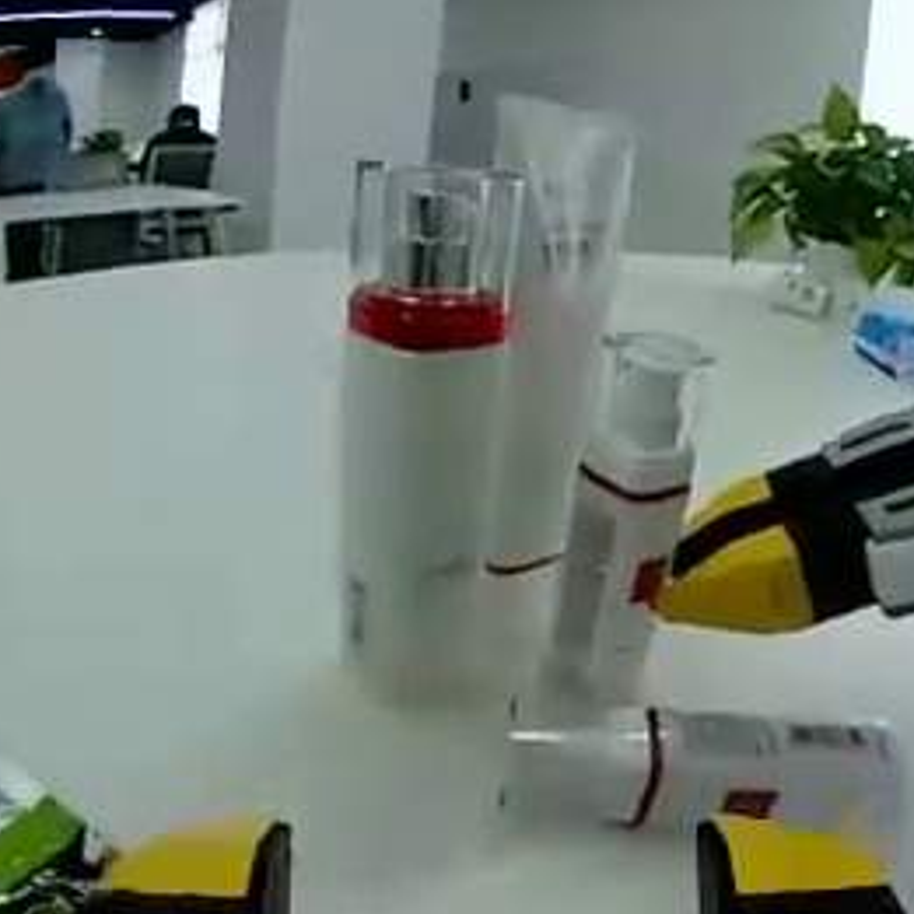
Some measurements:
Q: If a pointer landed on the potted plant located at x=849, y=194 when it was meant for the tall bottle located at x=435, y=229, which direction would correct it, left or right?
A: left
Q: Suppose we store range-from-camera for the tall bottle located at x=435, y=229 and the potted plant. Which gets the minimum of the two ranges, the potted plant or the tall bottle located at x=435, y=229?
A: the tall bottle
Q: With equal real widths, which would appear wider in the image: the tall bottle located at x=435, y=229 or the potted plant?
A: the tall bottle
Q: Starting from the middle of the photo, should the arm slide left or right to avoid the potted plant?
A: left
